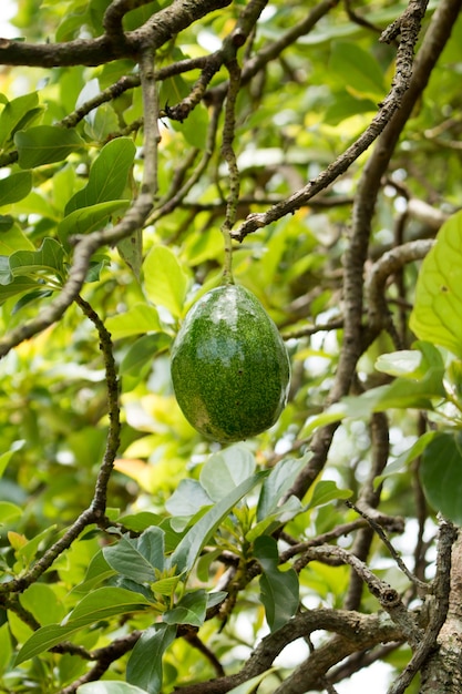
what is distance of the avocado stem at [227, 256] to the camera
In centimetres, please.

104.0 centimetres.

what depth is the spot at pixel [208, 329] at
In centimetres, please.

103.8 centimetres.

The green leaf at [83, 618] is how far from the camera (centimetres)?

97.8 centimetres.

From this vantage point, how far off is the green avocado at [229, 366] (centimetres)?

102.1 centimetres.

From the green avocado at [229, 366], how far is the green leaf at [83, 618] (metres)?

0.223 metres.

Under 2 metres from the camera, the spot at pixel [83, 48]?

Yes.

